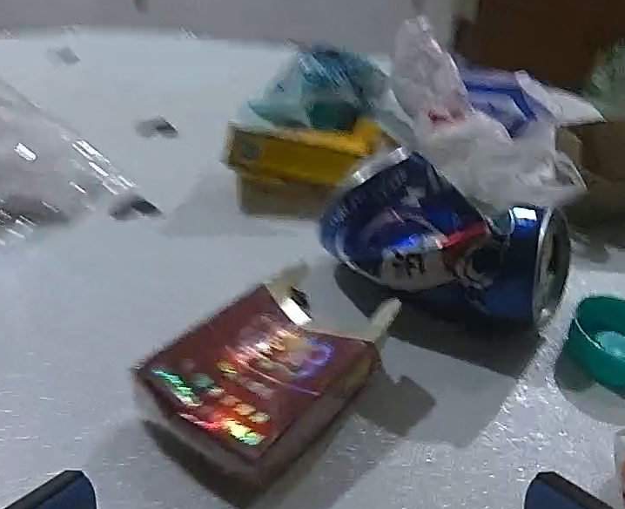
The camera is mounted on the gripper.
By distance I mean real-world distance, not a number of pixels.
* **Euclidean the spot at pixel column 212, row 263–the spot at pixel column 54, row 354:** 0.093 m
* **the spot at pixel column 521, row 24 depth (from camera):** 2.995 m
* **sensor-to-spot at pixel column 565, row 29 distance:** 2.974 m
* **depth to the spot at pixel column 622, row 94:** 2.766 m
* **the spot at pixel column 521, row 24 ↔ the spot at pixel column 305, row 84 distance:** 2.966 m
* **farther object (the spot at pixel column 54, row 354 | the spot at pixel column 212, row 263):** The spot at pixel column 212, row 263
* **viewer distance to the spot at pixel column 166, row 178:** 0.385 m
